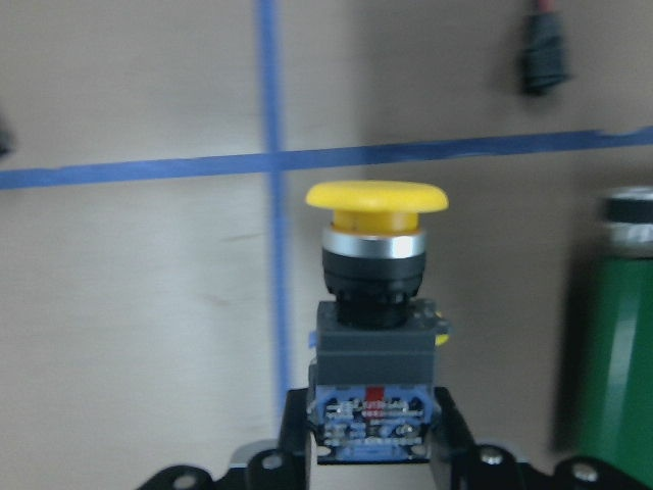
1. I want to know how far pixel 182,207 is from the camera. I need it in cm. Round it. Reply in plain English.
Pixel 182,207 has a depth from the camera of 27 cm.
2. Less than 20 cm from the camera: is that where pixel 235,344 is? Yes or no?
no
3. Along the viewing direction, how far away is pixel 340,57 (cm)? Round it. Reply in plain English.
Pixel 340,57 appears at a camera distance of 25 cm.
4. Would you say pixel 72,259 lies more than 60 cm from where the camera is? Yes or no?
no
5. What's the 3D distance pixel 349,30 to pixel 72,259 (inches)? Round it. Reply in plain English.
The vector from pixel 349,30 to pixel 72,259 has a length of 8 in.
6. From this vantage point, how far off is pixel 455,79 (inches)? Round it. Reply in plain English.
Relative to the camera, pixel 455,79 sits at a depth of 10 in.
